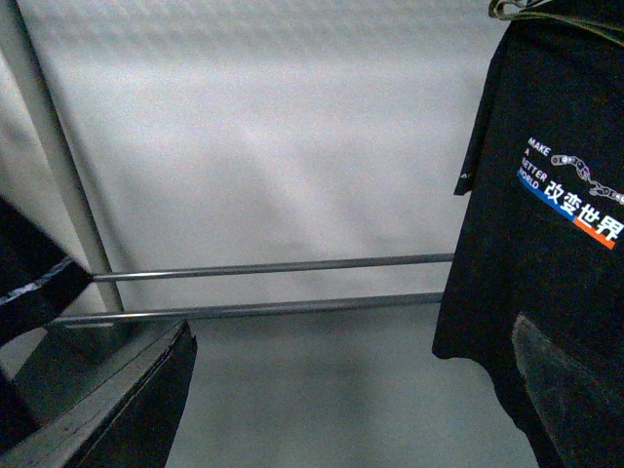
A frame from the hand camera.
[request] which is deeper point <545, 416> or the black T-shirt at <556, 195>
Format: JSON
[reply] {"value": "black T-shirt at <556, 195>"}
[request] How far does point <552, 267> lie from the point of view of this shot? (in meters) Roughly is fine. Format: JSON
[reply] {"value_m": 0.61}
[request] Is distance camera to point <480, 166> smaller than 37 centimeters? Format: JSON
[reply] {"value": false}
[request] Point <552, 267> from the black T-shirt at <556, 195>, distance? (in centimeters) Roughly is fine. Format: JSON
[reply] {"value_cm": 12}
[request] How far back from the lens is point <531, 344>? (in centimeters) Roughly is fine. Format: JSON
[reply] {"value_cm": 9}
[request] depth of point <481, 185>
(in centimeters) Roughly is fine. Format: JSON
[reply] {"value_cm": 72}
